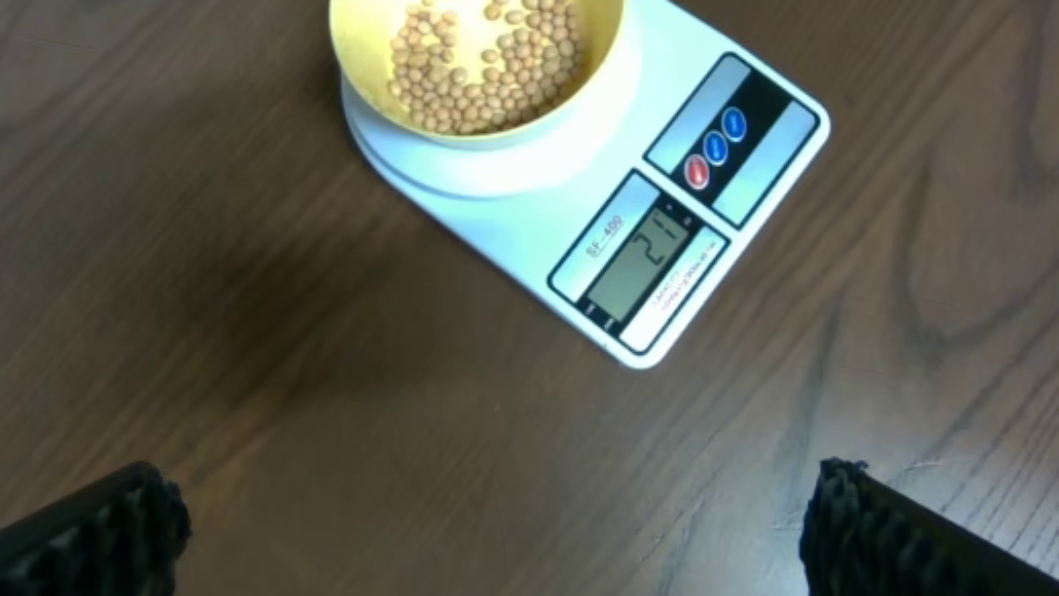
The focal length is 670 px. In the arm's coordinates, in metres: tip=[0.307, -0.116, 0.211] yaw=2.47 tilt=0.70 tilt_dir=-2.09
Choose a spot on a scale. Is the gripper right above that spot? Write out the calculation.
Scale: pixel (613, 210)
Where the gripper would land: (554, 460)
Offset right in the picture ≈ 0.028 m
Offset up in the picture ≈ 0.111 m
Picture right, in the arm's axes = (cos(yaw), sin(yaw)) = (cos(2.47), sin(2.47)) = (-0.783, 0.622)
Picture up, in the arm's axes = (-sin(yaw), cos(yaw)) = (-0.622, -0.783)
Move = offset right × picture right + offset up × picture up = 0.028 × (-0.783, 0.622) + 0.111 × (-0.622, -0.783) = (-0.091, -0.069) m
Goal = tip + move = (0.307, -0.116) + (-0.091, -0.069) = (0.216, -0.185) m
Distance to move = √((-0.091)² + (-0.069)²) = 0.114 m
Lined up (within 0.02 m)? 0.114 ≥ 0.02, so no
